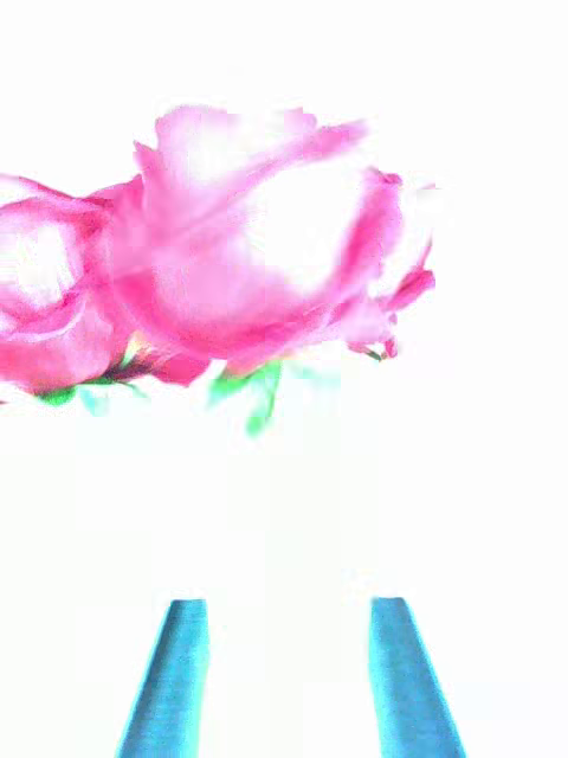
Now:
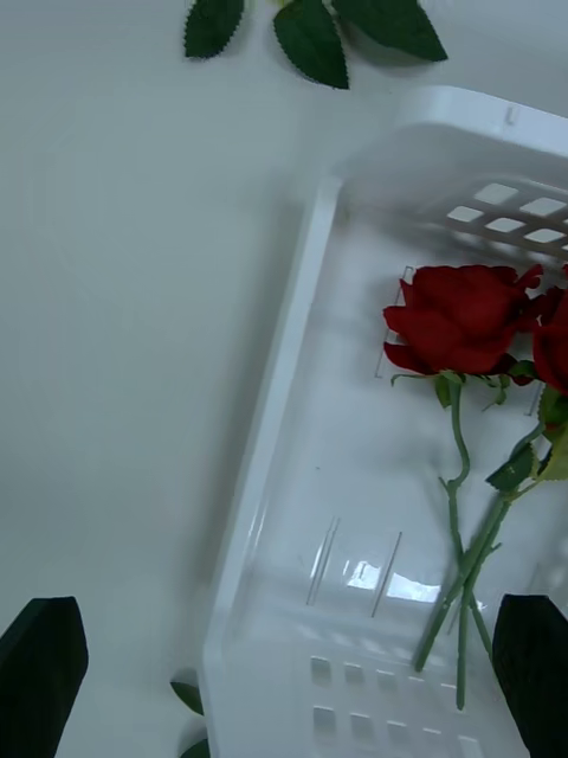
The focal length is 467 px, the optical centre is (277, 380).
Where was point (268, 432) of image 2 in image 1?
out of view
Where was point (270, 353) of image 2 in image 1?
out of view
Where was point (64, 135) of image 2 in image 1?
out of view
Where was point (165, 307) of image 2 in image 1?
out of view
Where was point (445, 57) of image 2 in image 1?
out of view
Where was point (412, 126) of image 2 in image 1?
out of view
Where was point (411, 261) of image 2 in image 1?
out of view
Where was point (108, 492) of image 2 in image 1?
out of view
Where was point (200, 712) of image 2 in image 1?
out of view
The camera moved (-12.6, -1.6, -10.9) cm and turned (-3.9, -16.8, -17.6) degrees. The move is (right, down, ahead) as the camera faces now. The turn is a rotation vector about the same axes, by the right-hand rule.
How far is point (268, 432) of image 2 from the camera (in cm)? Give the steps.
Match in image 1: out of view, so can't triangulate
Depth by eye ~ 28.7 cm
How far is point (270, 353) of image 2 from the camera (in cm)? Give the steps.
Match in image 1: out of view, so can't triangulate
Depth by eye ~ 31.8 cm
